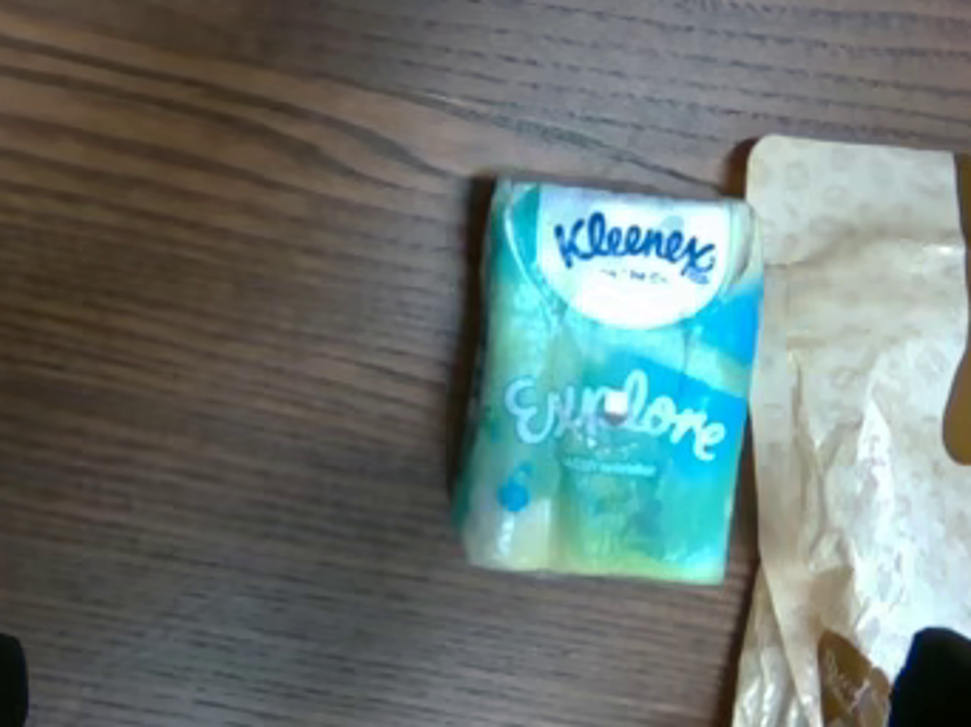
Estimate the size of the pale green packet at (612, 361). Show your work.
Actual size: about 7.2 cm
Edges: (588, 573), (632, 198)
Size in pixels = sqrt((632 - 588)^2 + (573 - 198)^2) = 378 px
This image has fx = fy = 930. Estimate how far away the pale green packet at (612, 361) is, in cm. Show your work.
Depth = focal length * actual size / size in pixels = 930 * 7.2 / 378 = 17.7 cm
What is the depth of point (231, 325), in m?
0.193
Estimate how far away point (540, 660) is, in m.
0.211
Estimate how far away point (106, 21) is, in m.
0.181
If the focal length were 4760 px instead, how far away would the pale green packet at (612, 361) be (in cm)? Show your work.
Depth = focal length * actual size / size in pixels = 4760 * 7.2 / 378 = 90.7 cm
